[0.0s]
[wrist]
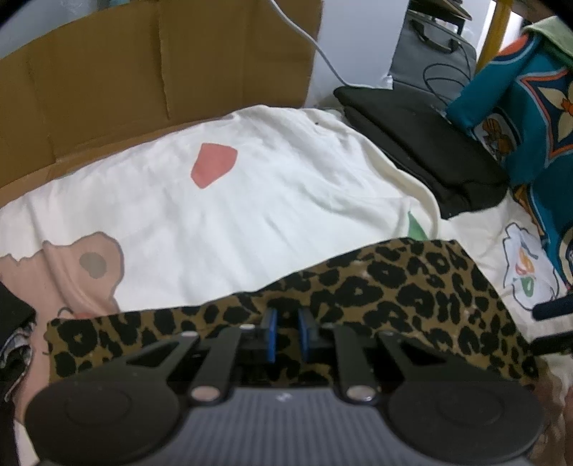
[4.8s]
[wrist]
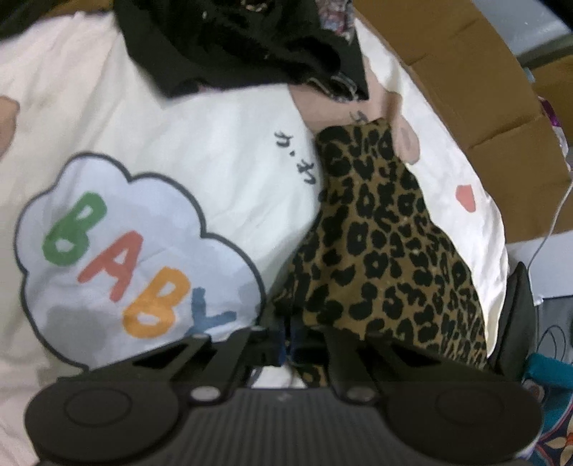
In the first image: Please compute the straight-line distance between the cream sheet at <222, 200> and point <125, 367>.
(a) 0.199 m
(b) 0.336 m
a
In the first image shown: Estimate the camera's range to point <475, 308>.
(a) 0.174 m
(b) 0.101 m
a
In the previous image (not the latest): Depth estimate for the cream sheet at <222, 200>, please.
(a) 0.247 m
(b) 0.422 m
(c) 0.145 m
a
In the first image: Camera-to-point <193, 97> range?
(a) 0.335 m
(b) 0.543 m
a
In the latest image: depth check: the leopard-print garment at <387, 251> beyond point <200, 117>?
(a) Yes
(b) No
a
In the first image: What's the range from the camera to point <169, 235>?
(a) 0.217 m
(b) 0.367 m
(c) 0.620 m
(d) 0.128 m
a
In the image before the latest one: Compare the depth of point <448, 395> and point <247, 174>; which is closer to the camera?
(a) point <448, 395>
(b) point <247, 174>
a
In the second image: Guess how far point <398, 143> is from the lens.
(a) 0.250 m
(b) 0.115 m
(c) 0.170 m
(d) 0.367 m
a
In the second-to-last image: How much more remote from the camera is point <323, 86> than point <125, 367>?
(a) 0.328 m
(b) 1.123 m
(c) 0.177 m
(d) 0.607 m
a
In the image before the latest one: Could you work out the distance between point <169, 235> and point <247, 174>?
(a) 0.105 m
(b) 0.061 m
a
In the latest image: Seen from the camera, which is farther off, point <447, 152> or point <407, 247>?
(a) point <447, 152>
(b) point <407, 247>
a
